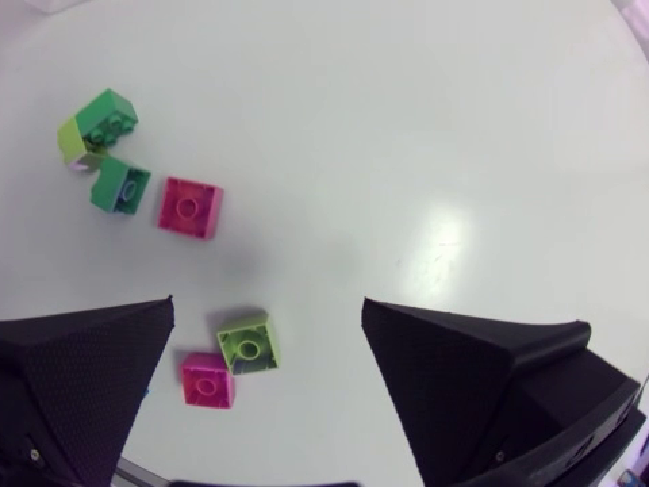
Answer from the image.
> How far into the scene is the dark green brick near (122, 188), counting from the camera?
Its depth is about 15.4 cm.
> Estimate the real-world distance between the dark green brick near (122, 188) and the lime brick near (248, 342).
Estimated: 12.3 cm.
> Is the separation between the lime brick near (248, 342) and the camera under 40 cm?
Yes
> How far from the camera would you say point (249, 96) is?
Close to 17.9 cm.
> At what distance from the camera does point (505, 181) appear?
20.1 cm, roughly.
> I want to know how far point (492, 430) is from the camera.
Somewhere near 4.4 cm.
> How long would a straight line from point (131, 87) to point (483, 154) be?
About 26.1 cm apart.
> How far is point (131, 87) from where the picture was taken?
About 16.8 cm.
